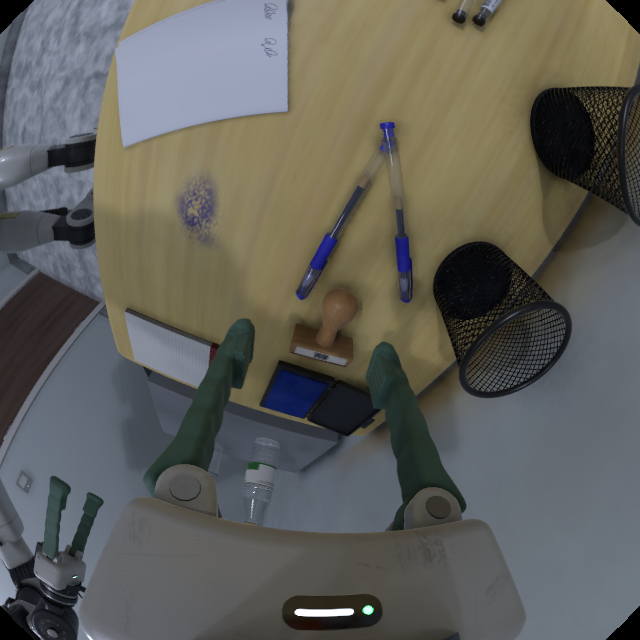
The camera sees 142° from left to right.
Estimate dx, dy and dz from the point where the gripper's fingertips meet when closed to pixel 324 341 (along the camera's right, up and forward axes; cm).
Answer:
(0.9, 0.3, 6.3)

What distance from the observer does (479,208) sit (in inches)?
6.51

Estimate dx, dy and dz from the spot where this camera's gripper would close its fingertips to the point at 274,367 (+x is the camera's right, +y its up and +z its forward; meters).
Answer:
(-0.050, -0.035, 0.132)

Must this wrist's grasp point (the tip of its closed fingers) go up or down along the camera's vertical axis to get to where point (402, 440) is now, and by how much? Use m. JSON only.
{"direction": "down", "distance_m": 0.032}

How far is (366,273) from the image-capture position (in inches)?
8.49

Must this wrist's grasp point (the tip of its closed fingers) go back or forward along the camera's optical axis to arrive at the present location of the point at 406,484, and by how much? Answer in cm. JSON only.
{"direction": "back", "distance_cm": 8.9}

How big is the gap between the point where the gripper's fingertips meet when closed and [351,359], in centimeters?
7.7

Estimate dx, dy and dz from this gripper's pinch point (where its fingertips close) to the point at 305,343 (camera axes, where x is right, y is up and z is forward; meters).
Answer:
(-0.008, 0.001, 0.063)

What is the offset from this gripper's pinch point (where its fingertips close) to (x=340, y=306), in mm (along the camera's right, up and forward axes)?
(21, 33, 29)

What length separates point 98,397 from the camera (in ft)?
3.006

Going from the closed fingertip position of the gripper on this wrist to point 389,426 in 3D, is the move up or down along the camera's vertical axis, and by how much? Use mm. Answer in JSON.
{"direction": "down", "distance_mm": 34}

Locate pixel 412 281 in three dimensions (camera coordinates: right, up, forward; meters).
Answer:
(0.080, 0.033, 0.211)

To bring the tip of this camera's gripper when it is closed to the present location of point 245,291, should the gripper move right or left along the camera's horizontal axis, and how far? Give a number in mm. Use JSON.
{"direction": "left", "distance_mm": 66}

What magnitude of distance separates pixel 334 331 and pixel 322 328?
0.041ft

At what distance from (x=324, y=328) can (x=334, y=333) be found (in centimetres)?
1.0

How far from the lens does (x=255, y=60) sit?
10.8 centimetres

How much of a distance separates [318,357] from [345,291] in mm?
71

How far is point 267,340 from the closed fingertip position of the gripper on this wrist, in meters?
0.115

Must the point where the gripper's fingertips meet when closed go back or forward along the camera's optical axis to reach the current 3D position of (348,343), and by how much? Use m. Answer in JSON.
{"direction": "forward", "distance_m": 0.080}

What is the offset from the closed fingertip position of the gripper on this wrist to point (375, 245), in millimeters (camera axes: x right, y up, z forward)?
(49, 83, 23)
